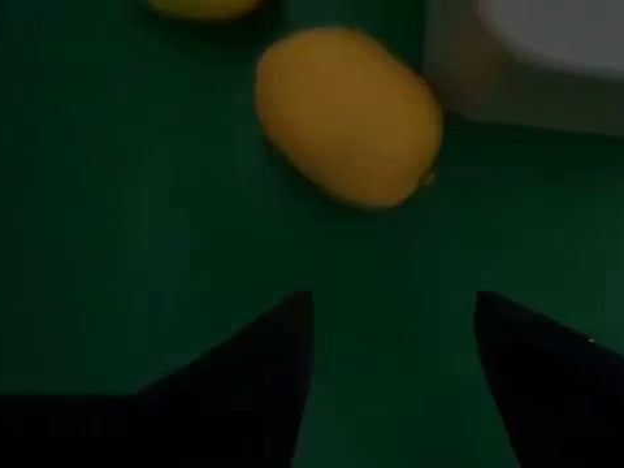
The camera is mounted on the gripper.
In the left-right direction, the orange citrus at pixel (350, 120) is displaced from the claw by 1.4 cm left.
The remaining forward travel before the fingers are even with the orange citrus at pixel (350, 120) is 5.3 cm.
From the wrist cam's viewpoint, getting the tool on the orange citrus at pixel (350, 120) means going up.
